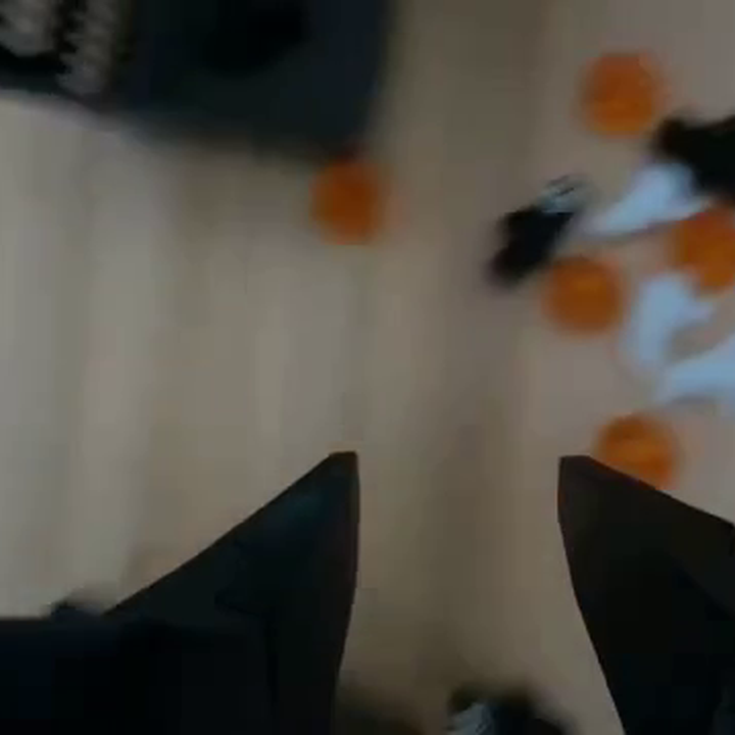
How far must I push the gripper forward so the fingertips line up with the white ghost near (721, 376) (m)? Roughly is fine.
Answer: 0.08 m
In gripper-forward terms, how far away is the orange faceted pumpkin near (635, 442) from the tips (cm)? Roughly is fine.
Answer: 8 cm
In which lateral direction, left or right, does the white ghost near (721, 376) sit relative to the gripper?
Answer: right
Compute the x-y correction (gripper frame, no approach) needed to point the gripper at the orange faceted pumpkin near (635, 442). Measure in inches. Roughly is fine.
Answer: 2 in to the right, then 1 in down
